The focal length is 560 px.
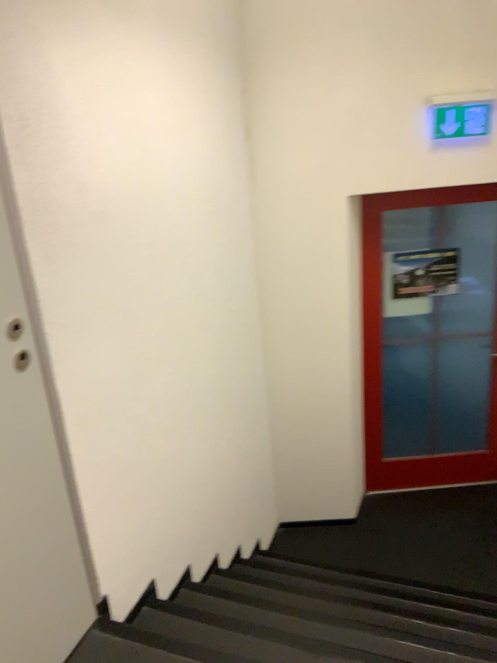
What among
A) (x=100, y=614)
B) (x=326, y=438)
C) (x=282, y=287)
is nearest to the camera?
(x=100, y=614)

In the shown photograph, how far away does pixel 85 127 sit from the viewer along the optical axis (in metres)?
1.57

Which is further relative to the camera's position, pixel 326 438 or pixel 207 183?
pixel 326 438

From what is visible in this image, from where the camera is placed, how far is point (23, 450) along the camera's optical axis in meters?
1.41

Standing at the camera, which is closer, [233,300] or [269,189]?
[233,300]

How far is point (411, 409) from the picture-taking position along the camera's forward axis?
3.74 m

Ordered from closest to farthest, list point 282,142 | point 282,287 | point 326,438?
point 282,142
point 282,287
point 326,438

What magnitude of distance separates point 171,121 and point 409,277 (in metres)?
1.96

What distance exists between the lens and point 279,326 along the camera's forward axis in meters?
3.17

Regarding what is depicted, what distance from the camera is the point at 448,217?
3344 mm

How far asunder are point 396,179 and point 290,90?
0.71 m

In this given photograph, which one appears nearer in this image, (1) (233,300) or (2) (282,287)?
(1) (233,300)

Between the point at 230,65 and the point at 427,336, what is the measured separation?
2.06m

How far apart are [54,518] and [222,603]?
3.17 feet

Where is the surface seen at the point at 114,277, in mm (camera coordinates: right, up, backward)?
(-419, 148, -1746)

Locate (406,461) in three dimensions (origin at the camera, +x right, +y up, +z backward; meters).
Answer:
(1.11, -0.95, -3.86)

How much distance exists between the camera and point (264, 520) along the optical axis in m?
3.20

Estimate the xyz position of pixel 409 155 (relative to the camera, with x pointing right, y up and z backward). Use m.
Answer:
(0.84, 0.88, -2.89)

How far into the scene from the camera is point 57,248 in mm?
1501

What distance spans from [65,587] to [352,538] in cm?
230

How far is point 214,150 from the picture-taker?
7.77 ft

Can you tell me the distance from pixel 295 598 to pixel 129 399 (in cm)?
123

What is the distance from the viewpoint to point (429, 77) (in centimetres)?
277
